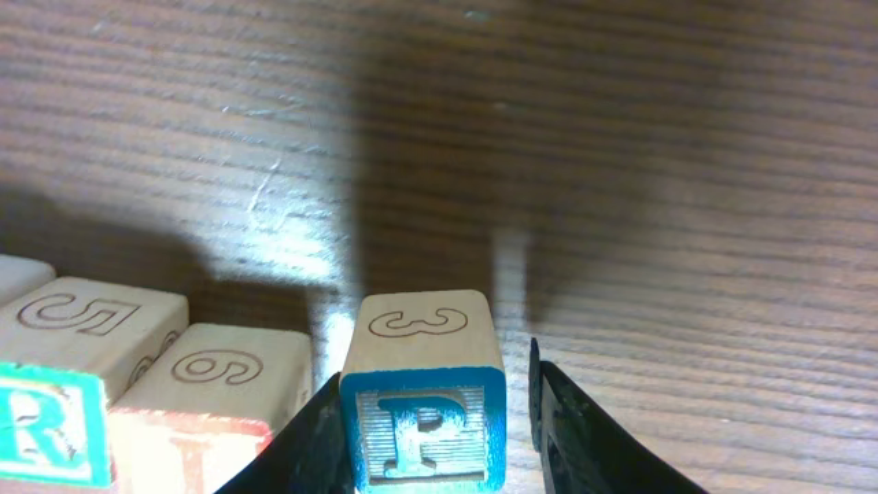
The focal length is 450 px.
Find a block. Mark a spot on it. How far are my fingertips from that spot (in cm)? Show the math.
Where the fingertips would meet: pixel (433, 408), depth ≈ 9.5 cm
Block: pixel (421, 386), depth ≈ 7.7 cm
Ahead = object depth - fingertip depth = 7.7 - 9.5 = -1.8 cm
Right of the fingertips ≈ -0.2 cm
Down from the fingertips ≈ -1.0 cm
Total distance = √(ahead² + right² + down²) = √((-1.8)² + (-0.2)² + (-1.0)²) = 2.1 cm
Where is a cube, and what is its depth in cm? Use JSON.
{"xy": [221, 393], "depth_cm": 8.5}
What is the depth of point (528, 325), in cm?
10.8
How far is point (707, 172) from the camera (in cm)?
9.5
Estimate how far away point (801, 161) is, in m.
0.094
